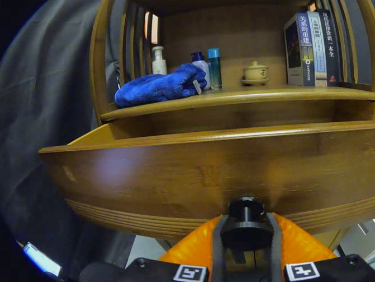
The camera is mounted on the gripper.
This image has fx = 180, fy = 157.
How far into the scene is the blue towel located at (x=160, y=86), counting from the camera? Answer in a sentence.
Relative to the camera, the blue towel located at (x=160, y=86) sits at a depth of 13.5 in.
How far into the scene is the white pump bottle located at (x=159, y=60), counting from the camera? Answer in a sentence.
Relative to the camera, the white pump bottle located at (x=159, y=60) sits at a depth of 21.3 in.
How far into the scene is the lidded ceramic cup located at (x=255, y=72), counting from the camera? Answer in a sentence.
Relative to the camera, the lidded ceramic cup located at (x=255, y=72) sits at a depth of 19.1 in.
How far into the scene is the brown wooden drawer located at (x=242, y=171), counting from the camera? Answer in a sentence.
Relative to the camera, the brown wooden drawer located at (x=242, y=171) sits at a depth of 5.0 in.
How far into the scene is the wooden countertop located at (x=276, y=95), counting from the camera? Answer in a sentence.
Relative to the camera, the wooden countertop located at (x=276, y=95) sits at a depth of 9.8 in.
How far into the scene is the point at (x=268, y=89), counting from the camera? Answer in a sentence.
Relative to the camera, the point at (x=268, y=89) sits at a depth of 12.7 in.
